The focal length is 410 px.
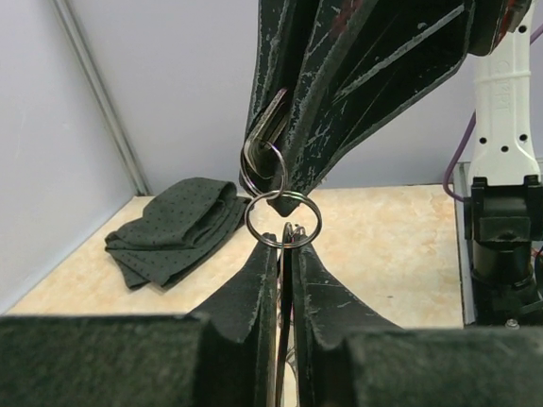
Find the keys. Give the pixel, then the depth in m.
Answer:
(261,148), 0.113 m

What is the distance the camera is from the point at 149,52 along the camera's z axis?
0.83 m

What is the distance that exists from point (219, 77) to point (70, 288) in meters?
0.47

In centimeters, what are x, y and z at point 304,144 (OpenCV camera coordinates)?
(0.9, -1.6, 11.0)

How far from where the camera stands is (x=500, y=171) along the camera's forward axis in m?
0.40

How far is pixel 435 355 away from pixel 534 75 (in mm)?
760

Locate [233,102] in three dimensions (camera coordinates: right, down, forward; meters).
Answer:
(-0.076, -0.206, 0.829)

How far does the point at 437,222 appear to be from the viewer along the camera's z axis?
24.72 inches

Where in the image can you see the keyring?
[317,222]

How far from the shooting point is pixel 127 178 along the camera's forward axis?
100.8 centimetres

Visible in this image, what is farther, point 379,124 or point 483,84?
point 483,84

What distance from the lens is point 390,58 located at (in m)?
0.11

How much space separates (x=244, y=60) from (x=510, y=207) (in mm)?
549

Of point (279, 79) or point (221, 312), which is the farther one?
point (279, 79)

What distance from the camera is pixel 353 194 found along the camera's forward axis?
761 millimetres

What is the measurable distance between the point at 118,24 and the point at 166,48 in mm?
111

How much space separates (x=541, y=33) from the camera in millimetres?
593

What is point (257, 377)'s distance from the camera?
0.174ft

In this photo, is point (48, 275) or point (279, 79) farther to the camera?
point (48, 275)
